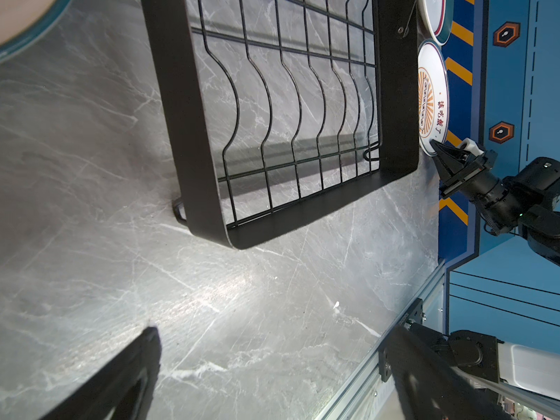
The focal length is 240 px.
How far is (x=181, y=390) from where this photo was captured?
18.3cm

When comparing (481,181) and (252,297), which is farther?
(481,181)

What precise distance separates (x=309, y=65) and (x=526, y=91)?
1.907 feet

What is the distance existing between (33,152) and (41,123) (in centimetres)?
1.5

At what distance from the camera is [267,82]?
210mm

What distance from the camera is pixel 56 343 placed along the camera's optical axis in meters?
0.131

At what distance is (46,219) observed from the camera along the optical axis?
124mm

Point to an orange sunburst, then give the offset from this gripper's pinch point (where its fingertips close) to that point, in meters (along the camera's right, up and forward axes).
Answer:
(430, 98), offset (0.322, 0.272, 0.406)

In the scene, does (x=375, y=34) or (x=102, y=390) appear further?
(x=375, y=34)

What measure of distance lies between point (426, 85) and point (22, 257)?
0.618m

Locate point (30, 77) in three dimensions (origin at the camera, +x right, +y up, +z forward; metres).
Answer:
(-0.126, 0.063, 0.116)

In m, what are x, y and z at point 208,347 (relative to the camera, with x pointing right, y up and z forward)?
(-0.060, -0.107, 0.196)

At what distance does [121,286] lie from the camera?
5.92 inches

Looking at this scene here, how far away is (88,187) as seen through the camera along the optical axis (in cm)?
13.5

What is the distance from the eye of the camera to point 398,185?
0.434 meters

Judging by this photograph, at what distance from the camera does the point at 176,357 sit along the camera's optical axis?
17.8cm

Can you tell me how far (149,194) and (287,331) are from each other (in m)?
0.194

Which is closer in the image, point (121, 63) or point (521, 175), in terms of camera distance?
point (121, 63)
